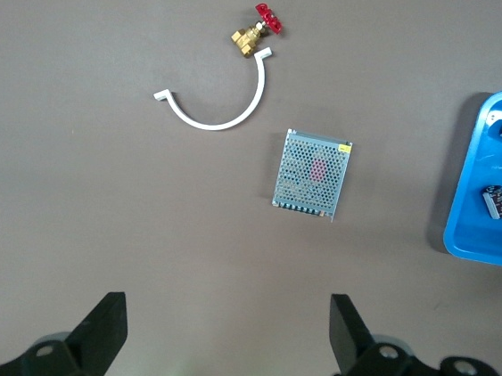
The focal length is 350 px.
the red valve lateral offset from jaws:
1.6 in to the right.
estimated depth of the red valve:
19.6 in.
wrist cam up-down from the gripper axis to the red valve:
10.4 in up.
